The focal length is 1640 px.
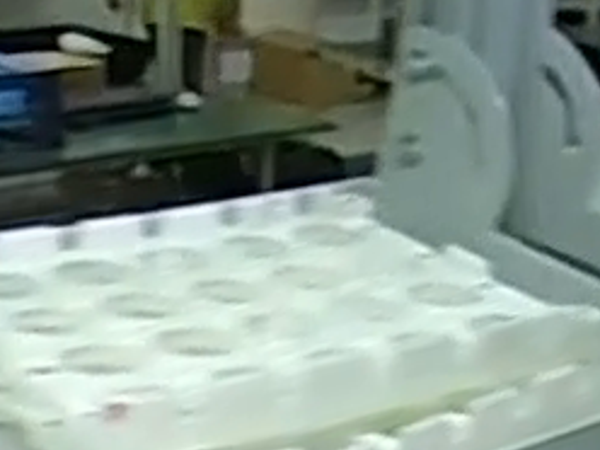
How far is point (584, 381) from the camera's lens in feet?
2.265

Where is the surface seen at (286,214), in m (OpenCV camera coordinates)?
(-0.006, -0.005, 0.789)

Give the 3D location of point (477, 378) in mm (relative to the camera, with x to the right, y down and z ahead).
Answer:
(72, 62, 663)

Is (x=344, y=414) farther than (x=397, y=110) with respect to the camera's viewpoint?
No

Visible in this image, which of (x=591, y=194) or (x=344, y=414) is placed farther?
(x=591, y=194)

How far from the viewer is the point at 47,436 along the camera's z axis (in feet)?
2.017

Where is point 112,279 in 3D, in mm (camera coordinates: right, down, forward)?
(-81, 24, 708)

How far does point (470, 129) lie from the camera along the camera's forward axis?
0.888m

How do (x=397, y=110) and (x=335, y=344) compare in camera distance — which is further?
(x=397, y=110)

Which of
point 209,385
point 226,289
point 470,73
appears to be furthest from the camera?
point 470,73

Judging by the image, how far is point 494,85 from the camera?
88.1 centimetres

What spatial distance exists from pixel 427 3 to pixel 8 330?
352 millimetres

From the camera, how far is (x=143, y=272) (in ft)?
2.349

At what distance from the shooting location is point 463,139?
2.927 ft

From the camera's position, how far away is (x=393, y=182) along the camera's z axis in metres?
0.929

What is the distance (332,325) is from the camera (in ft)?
2.195

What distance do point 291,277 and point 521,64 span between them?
0.258 metres

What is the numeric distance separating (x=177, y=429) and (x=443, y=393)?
0.129 metres

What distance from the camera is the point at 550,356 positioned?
2.217 ft

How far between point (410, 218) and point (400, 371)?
0.284m

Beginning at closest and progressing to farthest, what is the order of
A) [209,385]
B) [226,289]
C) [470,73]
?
[209,385]
[226,289]
[470,73]

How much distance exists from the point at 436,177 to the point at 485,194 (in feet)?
0.104

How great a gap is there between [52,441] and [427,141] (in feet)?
1.189
